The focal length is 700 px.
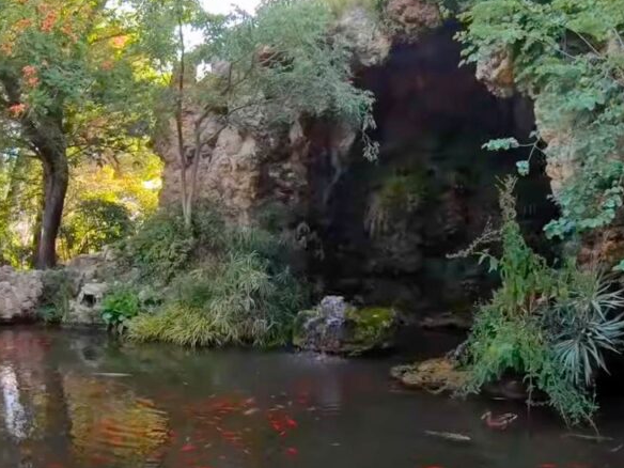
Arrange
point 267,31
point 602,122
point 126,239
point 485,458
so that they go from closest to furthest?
1. point 485,458
2. point 602,122
3. point 267,31
4. point 126,239

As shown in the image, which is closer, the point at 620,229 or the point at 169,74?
the point at 620,229

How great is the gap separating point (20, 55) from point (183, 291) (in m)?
5.17

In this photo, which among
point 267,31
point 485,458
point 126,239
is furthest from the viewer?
point 126,239

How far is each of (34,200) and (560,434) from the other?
49.6 feet

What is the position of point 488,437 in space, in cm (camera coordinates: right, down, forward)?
(170, 198, 708)

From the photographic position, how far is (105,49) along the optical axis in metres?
13.4

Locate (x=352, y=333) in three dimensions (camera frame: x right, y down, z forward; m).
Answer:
(0.60, 1.54, 10.92)

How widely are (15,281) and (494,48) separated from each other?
9.78 metres

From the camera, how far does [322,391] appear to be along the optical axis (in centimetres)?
875

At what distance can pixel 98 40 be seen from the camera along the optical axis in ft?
45.1

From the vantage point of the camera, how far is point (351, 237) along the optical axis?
48.6ft

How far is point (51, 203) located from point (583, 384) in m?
11.3

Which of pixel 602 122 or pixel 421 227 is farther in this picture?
pixel 421 227

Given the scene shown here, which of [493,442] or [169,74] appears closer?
[493,442]

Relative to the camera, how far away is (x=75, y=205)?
1752cm

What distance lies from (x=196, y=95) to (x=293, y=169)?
252 centimetres

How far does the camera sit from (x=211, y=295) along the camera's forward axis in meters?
11.9

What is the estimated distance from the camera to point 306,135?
13751mm

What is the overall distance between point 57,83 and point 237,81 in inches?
126

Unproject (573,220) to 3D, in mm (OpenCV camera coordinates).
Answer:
(2996, -161, 8452)

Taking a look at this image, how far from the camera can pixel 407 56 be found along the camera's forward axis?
44.7 ft

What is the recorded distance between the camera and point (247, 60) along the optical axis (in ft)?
40.0
